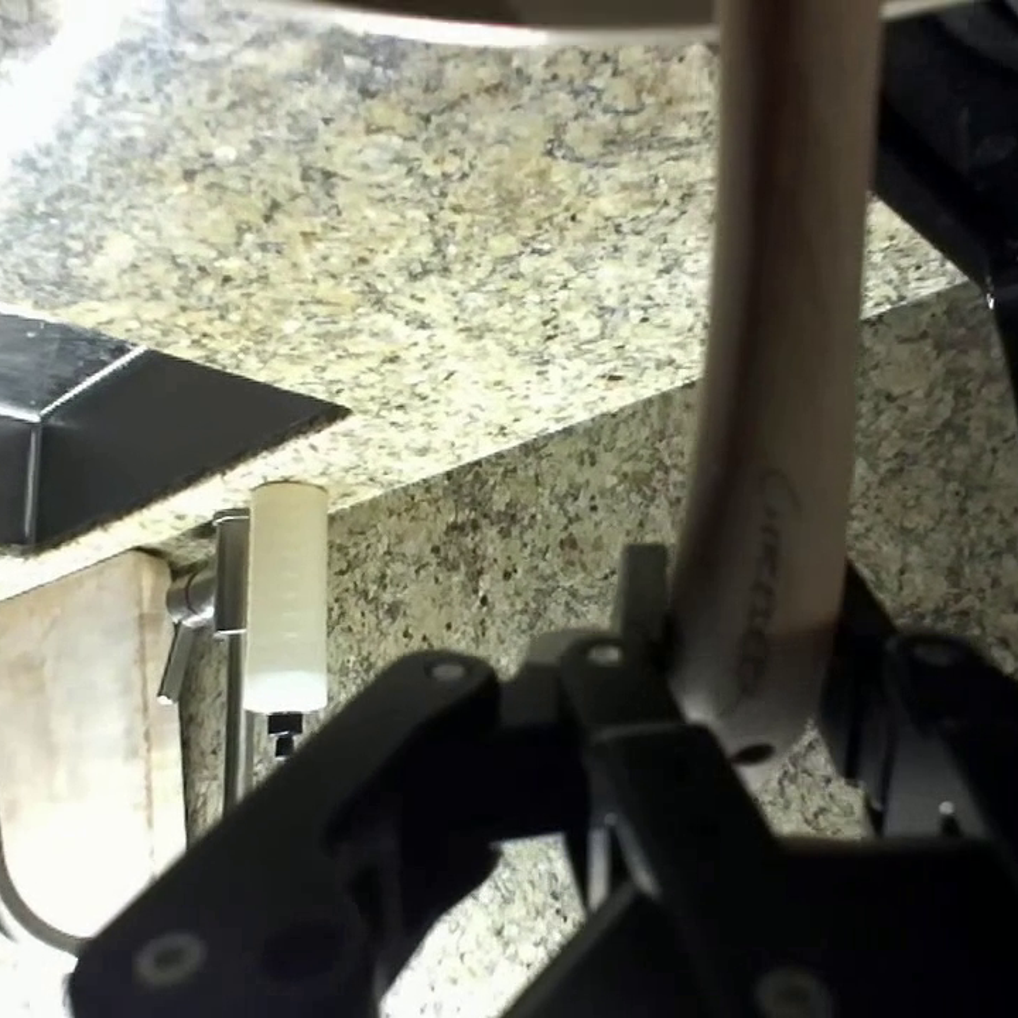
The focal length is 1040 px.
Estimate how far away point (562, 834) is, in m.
0.119
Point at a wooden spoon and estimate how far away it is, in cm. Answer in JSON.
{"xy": [786, 355], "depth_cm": 13.4}
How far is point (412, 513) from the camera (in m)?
0.847
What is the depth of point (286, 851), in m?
0.092
